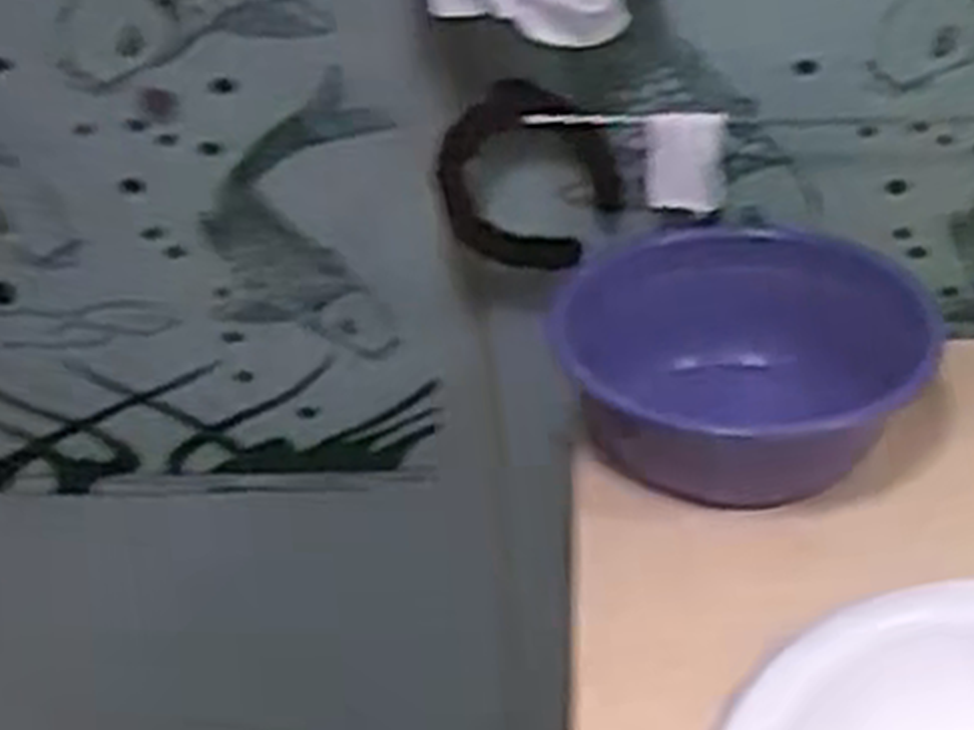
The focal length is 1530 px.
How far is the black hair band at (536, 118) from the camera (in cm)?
137.2
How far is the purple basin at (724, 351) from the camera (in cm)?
132.3
